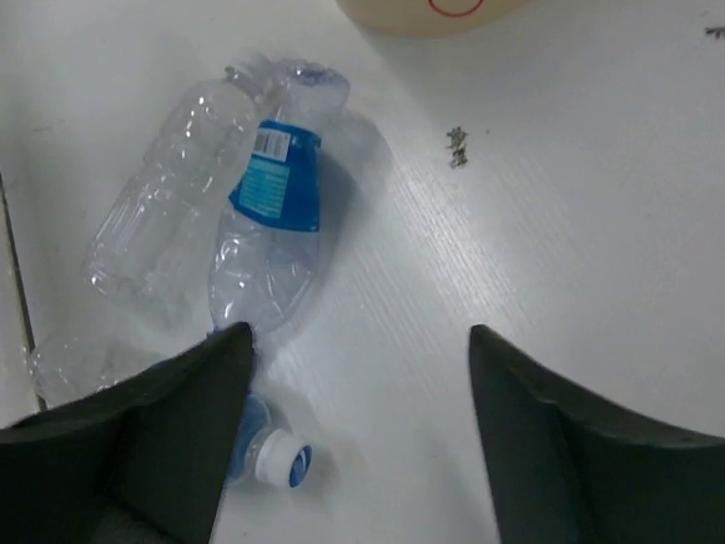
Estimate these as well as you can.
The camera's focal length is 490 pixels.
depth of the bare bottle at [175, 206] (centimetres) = 38.6
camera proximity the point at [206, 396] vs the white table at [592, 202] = point at [206, 396]
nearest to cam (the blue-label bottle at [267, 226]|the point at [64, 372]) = blue-label bottle at [267, 226]
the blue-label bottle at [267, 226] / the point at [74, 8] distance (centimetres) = 42.2
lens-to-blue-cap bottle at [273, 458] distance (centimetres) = 27.7
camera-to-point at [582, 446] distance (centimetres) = 6.4
